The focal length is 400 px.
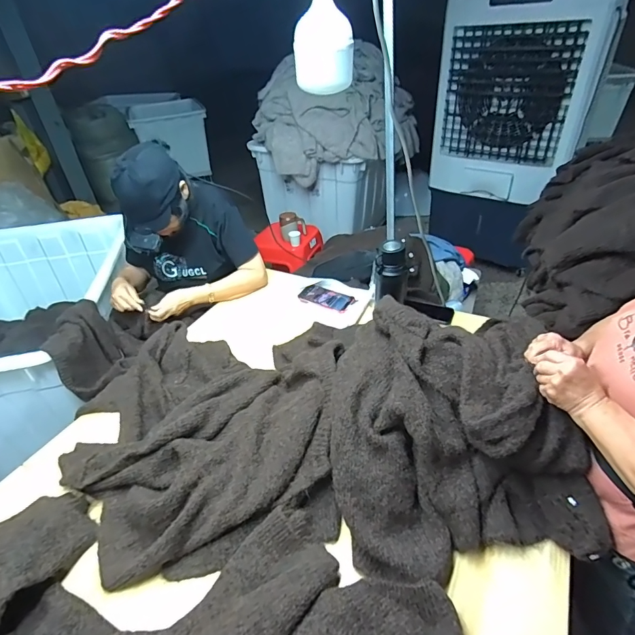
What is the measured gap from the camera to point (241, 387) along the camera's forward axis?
0.859 meters

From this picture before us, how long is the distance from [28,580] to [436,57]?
2.545m

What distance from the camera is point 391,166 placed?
3.267 feet

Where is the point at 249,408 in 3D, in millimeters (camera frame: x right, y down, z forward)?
(-138, 183, 809)

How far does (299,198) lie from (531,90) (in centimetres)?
125.7

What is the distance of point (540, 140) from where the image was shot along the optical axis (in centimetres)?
197.6

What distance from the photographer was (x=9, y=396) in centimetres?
113.6

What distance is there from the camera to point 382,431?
0.674m

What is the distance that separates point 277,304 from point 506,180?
62.80 inches

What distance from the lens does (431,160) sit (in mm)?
2395

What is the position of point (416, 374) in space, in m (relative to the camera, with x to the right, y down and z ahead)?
(0.171, 0.099, 0.692)

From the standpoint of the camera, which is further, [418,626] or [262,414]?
[262,414]

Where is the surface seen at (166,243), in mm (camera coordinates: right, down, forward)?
(-479, -235, 1276)

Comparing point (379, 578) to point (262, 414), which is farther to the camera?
point (262, 414)

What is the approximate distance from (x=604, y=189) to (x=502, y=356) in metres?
0.550

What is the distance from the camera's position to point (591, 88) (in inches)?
70.31

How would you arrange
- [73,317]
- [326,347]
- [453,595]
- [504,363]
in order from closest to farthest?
[453,595]
[504,363]
[326,347]
[73,317]

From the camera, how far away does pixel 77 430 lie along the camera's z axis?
0.874 meters

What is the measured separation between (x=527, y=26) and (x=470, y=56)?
27.4 cm

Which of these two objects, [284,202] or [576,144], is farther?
[284,202]

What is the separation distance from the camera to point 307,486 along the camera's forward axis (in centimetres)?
68.7

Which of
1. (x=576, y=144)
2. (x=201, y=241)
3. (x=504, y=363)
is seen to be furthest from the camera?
(x=576, y=144)

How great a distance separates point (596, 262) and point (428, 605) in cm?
78.6
